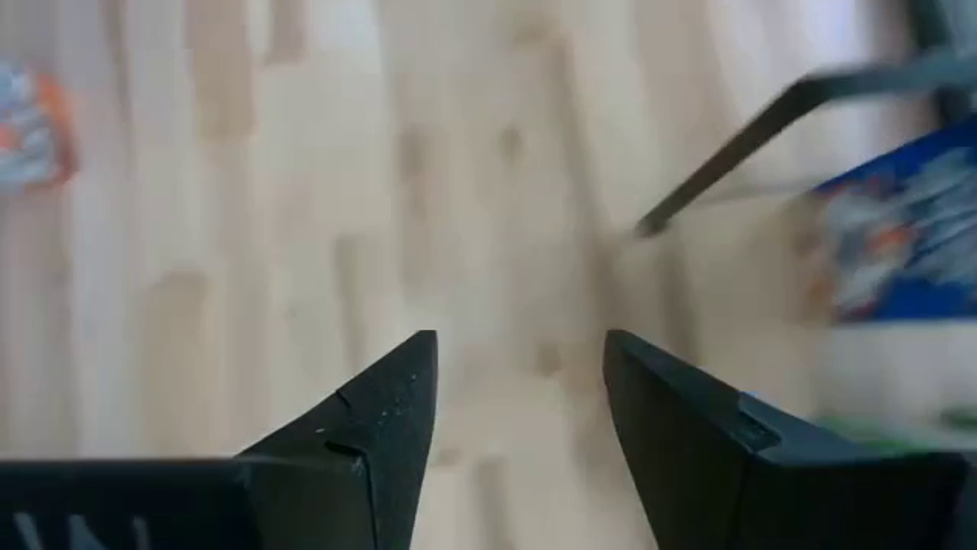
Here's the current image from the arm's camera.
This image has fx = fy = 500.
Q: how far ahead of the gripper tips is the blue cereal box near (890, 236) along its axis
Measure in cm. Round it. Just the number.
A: 10
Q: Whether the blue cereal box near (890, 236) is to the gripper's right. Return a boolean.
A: True
